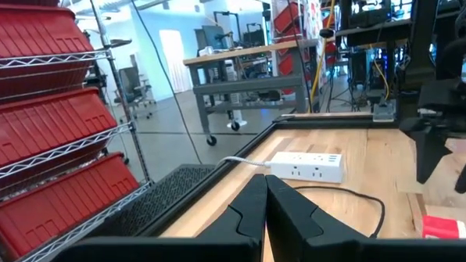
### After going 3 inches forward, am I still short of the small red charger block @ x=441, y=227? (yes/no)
Yes.

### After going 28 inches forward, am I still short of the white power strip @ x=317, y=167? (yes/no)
No.

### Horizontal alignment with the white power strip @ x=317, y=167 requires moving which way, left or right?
right

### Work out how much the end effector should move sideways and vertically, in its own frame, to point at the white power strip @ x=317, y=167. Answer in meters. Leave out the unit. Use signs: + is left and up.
-0.122, -0.142

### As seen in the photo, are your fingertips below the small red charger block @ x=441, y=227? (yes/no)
No.

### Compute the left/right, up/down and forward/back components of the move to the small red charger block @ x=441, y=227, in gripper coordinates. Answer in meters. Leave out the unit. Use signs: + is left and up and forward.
-0.208, -0.127, 0.134

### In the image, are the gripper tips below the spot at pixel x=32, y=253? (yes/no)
No.

